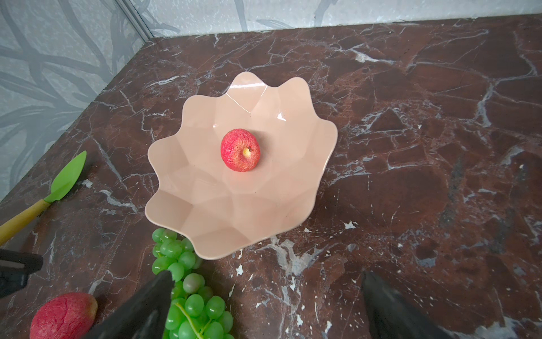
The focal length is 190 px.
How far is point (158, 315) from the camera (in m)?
0.082
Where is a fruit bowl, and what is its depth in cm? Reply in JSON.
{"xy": [205, 188], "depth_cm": 28.4}
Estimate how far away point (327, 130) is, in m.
0.218
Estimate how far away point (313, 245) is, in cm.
22.8
